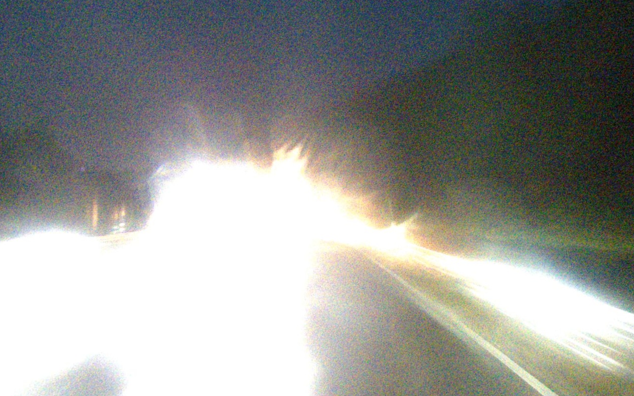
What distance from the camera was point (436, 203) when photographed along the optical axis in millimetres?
44163

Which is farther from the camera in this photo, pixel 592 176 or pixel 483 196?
pixel 483 196

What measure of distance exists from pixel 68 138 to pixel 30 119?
0.97 metres

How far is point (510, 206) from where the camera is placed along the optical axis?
87.4 ft

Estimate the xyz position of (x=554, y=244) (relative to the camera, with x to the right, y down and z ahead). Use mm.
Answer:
(5093, 954, 17162)

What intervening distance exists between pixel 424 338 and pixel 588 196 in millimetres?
11693

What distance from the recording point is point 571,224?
61.1ft

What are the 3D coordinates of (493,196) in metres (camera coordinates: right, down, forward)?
(6.83, -0.06, 31.10)

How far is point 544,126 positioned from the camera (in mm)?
26186

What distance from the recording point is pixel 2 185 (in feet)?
54.1

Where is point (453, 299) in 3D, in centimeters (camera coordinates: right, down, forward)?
(235, 166, 1386)

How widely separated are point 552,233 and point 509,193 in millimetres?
10433

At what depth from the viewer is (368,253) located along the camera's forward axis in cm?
3046

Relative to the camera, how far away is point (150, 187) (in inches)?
1449

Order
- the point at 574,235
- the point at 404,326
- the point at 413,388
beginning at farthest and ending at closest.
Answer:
1. the point at 574,235
2. the point at 404,326
3. the point at 413,388

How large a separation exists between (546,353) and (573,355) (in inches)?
14.3

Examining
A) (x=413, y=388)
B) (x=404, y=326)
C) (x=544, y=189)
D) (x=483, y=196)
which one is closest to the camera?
(x=413, y=388)

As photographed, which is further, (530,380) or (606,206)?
(606,206)

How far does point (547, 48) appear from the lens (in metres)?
28.9

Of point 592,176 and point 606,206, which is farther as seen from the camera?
point 592,176

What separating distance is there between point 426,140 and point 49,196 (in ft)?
162

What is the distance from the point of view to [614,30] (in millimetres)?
25925

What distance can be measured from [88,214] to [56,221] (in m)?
5.25
